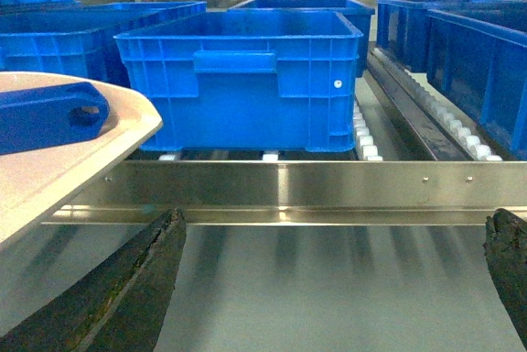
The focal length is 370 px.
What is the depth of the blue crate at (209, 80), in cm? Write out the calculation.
Physical size ≈ 29.6 cm
Edge pixels: (131, 80), (354, 80)
Apparent size = 354 - 131 = 223 px
Depth = focal length · physical size / apparent size = 370 · 29.6 / 223 = 49.1 cm
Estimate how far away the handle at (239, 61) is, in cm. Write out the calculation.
Physical size ≈ 10.1 cm
Edge pixels: (194, 61), (275, 61)
Apparent size = 275 - 194 = 81 px
Depth = focal length · physical size / apparent size = 370 · 10.1 / 81 = 46.1 cm
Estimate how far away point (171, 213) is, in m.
0.094
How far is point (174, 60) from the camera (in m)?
0.465
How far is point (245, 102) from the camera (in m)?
0.491
